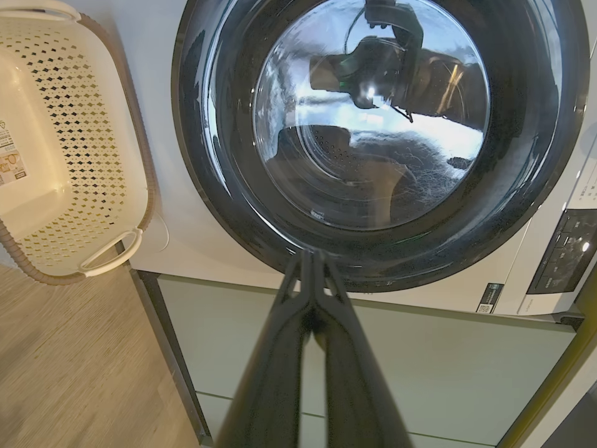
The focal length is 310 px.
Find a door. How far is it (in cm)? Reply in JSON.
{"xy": [382, 260], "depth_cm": 44.8}
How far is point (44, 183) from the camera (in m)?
0.447
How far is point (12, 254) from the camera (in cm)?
29.4
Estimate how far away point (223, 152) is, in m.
0.421
